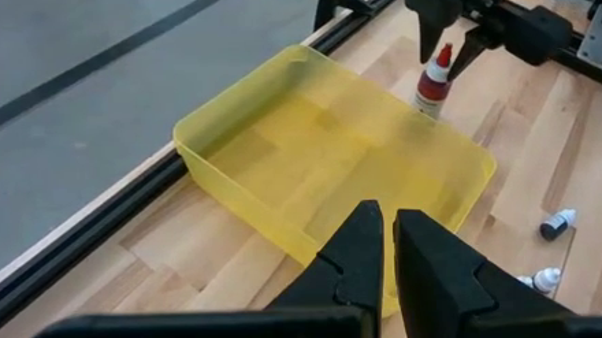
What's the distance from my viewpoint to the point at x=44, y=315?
37.2cm
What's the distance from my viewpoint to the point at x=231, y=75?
178.5cm
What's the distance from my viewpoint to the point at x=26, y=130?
157.1cm
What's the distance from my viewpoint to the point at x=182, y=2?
207.6cm
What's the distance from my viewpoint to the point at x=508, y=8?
36.1cm
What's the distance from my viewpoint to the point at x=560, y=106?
55.7cm
